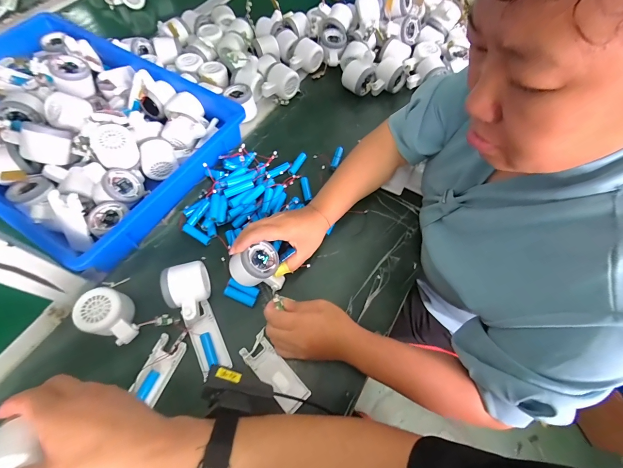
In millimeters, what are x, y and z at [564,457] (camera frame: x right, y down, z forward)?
(955, 843, 1115)

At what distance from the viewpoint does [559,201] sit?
288 millimetres

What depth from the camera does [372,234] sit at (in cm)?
50.7

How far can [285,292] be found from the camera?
451 millimetres

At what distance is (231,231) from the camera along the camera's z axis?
0.48 m

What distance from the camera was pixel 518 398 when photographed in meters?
0.32

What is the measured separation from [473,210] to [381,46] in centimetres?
51.4

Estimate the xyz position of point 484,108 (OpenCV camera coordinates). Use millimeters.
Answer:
(136, -98, 231)

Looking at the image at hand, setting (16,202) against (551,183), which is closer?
(551,183)

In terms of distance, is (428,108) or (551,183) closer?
(551,183)

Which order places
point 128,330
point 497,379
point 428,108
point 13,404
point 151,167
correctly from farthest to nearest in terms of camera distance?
point 151,167
point 428,108
point 128,330
point 497,379
point 13,404

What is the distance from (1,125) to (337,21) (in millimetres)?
676

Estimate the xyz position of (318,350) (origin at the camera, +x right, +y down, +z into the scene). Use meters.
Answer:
(0.009, 0.144, 0.365)

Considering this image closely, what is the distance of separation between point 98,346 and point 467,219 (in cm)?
52.2

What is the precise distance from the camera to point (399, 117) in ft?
1.54

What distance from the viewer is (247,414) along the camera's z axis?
283 millimetres

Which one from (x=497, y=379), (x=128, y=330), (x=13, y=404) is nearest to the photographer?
(x=13, y=404)

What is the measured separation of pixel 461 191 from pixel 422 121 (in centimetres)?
12.2

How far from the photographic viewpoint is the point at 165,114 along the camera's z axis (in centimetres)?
57.2

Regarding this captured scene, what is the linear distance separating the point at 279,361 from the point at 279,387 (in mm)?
31

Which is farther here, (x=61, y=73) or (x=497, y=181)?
(x=61, y=73)

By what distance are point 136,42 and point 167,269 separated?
558 millimetres

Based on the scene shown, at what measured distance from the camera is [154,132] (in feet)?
1.75
